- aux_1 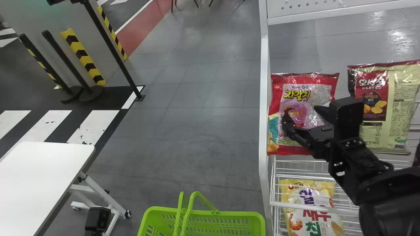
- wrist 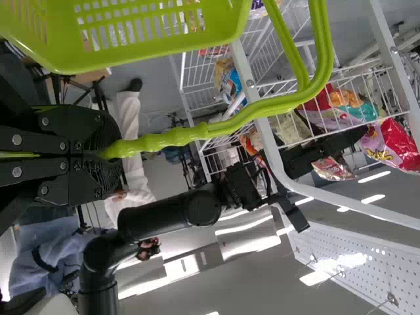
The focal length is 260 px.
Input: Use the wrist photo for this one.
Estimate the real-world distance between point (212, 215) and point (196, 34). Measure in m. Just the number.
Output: 0.297
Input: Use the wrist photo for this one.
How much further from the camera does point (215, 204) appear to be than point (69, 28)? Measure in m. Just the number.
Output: 0.170
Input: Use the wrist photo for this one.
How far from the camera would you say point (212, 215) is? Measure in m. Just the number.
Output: 0.464
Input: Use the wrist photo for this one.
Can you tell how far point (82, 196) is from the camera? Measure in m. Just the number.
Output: 0.162
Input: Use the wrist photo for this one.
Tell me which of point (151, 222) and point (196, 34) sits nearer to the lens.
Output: point (196, 34)
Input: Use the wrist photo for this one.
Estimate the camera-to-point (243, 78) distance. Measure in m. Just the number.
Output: 0.492
